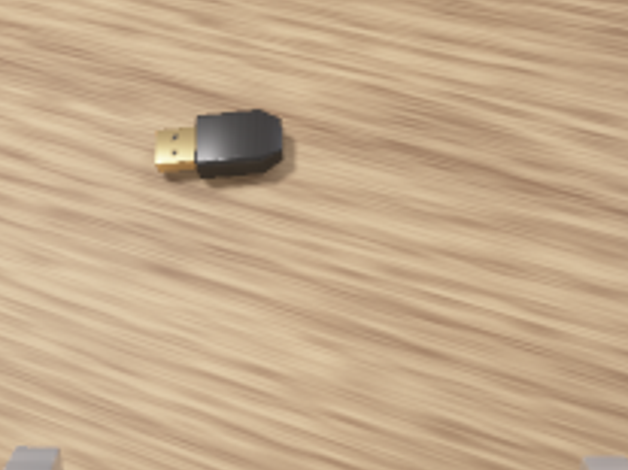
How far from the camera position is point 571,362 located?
202mm

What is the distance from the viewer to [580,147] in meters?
0.231

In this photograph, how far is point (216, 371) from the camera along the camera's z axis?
8.18 inches

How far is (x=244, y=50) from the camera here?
0.258 meters

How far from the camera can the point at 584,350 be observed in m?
0.203

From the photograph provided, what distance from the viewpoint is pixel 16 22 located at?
0.273 m

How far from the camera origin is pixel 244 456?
0.196m
